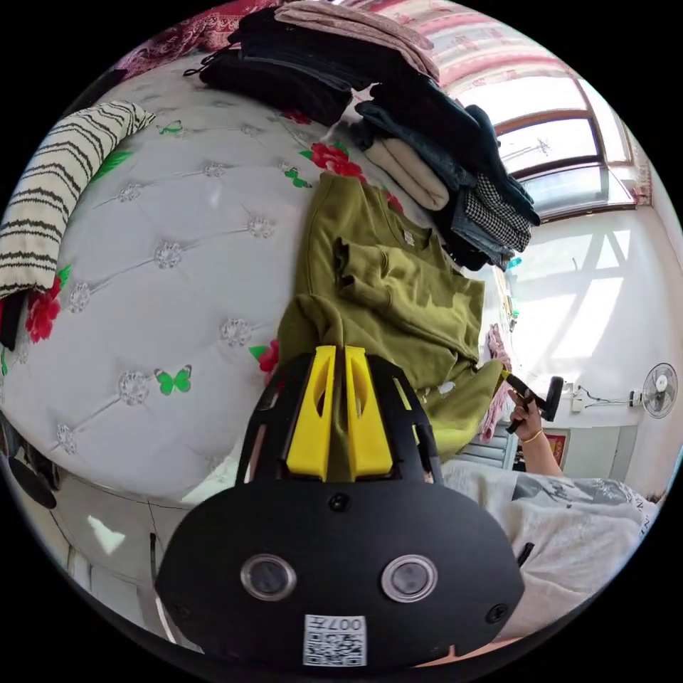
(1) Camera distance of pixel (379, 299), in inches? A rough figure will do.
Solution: 10 inches.
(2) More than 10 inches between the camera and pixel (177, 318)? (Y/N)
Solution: N
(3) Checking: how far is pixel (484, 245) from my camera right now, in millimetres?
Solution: The camera is 462 millimetres from pixel (484, 245).
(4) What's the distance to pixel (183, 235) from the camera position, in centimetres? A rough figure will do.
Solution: 14 centimetres or so.
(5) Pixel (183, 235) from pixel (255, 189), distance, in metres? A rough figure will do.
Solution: About 0.11 metres.
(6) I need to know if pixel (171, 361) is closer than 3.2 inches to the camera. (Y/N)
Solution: N
